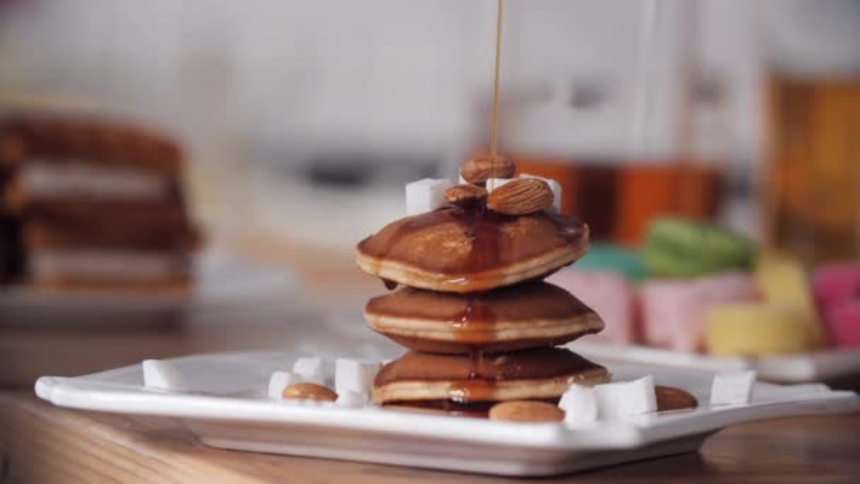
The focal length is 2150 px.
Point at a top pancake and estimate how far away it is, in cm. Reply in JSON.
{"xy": [470, 249], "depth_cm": 65.7}
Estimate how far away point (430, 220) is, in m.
0.676
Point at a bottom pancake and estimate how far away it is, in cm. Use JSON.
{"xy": [485, 377], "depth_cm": 65.7}
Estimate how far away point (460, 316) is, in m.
0.653
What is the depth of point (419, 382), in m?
0.661
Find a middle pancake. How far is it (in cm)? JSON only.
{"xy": [481, 319], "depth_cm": 65.1}
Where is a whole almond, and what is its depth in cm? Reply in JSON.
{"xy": [526, 412], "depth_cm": 62.8}
